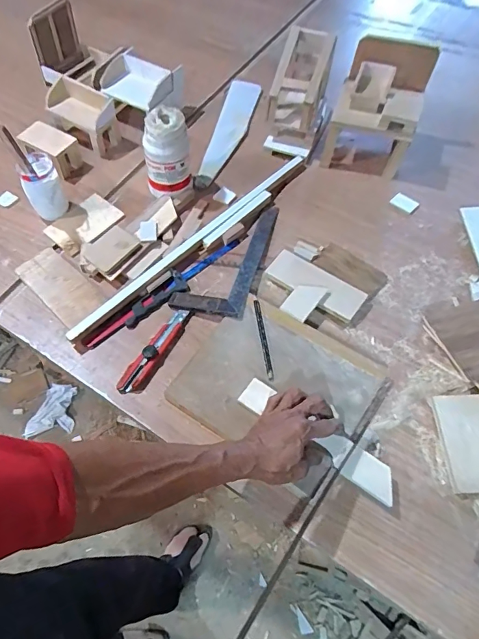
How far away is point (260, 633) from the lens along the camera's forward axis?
1.030 m

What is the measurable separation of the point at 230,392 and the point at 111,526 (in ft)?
0.856

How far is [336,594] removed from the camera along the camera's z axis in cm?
106.9

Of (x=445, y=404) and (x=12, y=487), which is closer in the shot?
(x=12, y=487)

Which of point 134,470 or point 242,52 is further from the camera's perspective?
point 242,52

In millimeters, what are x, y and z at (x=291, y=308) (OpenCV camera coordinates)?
(72, -11, 647)

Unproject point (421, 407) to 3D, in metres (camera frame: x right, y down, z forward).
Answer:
(0.240, 0.123, 0.605)

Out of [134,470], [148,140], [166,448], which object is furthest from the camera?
[148,140]

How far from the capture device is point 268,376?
23.34 inches

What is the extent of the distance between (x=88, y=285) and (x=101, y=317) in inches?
3.37

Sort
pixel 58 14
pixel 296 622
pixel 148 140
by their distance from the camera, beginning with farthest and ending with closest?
pixel 296 622
pixel 58 14
pixel 148 140

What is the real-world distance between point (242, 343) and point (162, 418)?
0.155 metres

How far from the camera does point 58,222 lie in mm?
742

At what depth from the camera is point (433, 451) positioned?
0.572 m

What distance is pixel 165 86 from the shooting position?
840mm

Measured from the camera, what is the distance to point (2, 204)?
29.81 inches

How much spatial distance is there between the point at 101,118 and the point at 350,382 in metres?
0.639

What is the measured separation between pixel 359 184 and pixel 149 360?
504mm

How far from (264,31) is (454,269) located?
77.7 cm

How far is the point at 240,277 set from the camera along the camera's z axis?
2.247 ft

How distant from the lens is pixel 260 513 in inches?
45.96

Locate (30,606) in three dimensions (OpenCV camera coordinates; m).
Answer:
(-0.253, 0.349, 0.457)

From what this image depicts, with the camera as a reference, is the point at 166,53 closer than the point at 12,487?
No
